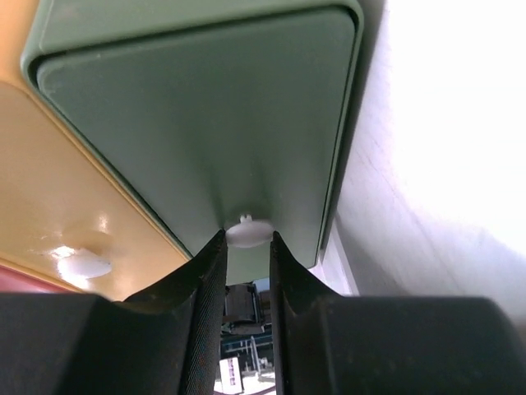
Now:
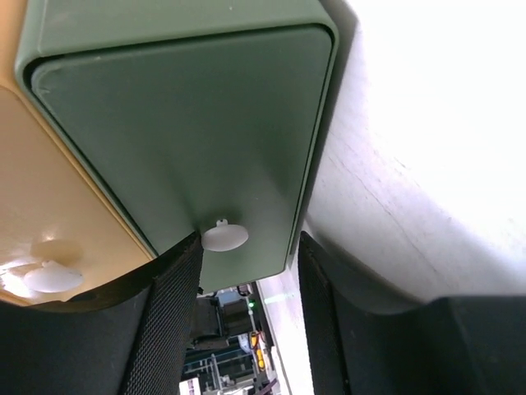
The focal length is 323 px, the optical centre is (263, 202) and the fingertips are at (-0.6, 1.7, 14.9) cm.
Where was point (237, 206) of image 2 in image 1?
[265, 201]
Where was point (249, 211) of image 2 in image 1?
[277, 206]
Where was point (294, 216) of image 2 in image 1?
[323, 212]
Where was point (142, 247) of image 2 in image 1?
[168, 240]
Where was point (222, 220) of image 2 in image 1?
[246, 216]
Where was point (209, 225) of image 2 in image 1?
[234, 220]
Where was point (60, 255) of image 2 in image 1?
[89, 243]
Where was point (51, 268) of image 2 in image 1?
[82, 255]
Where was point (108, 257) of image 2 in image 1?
[135, 248]
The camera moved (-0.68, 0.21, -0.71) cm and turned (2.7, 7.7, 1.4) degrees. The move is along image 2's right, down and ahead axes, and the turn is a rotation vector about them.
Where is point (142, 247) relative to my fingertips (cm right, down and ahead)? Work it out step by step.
In image 1: (168, 240)
Lens distortion: small
With the camera's turn undone = (168, 240) rotated by (-2.7, -7.7, -1.4) degrees = (119, 261)
Disparity in x = 119 - 142 = -23 px
Pixels from centre = 119 - 263 = -144 px
Depth = (focal length × move right - pixels from centre × move ahead) / disparity = (323 × (-0.68) - (-144) × (-0.71)) / (-23) = (-219.64 - 102.24) / (-23) = -321.88 / (-23) = 14.0 cm
Right of the camera = (x - centre x) × depth / focal length = (142 - 263) × 14.0 / 323 = -5.2 cm
Down from the camera = (y - centre y) × depth / focal length = (247 - 202) × 14.0 / 323 = 2.0 cm
From the fingertips = (right, down, depth) - fingertips = (-5.2, 2.0, 14.0) - (-0.6, 1.7, 14.9) = (-4.6, 0.3, -0.9) cm
Is that point where the fingertips would close? maybe
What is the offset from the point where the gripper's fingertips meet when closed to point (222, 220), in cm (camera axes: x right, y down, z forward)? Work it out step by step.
In image 1: (246, 216)
Lens distortion: small
With the camera's turn undone = (246, 216) rotated by (-2.7, -7.7, -1.4) degrees = (202, 233)
Disparity in x = 202 - 222 = -20 px
Pixels from centre = 202 - 263 = -61 px
Depth = (focal length × move right - pixels from centre × move ahead) / disparity = (323 × (-0.68) - (-61) × (-0.71)) / (-20) = (-219.64 - 43.31) / (-20) = -262.95 / (-20) = 13.1 cm
Right of the camera = (x - centre x) × depth / focal length = (222 - 263) × 13.1 / 323 = -1.7 cm
Down from the camera = (y - centre y) × depth / focal length = (220 - 202) × 13.1 / 323 = 0.7 cm
From the fingertips = (right, down, depth) - fingertips = (-1.7, 0.7, 13.1) - (-0.6, 1.7, 14.9) = (-1.1, -1.0, -1.8) cm
Is that point where the fingertips would close? no
